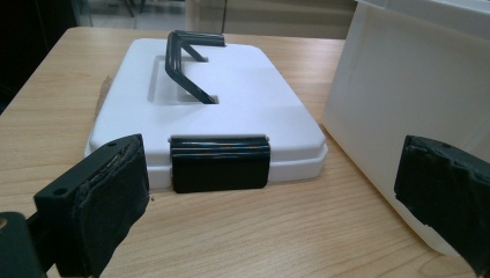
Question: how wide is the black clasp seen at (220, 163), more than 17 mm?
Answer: Yep.

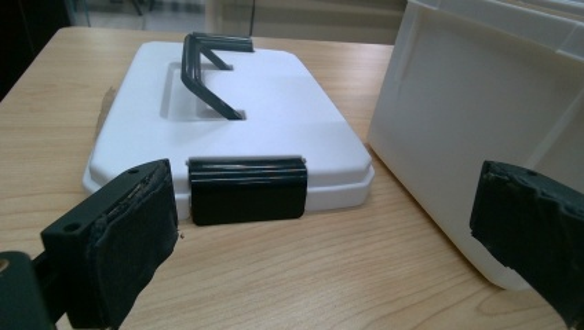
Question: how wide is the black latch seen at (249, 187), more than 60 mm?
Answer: Nope.

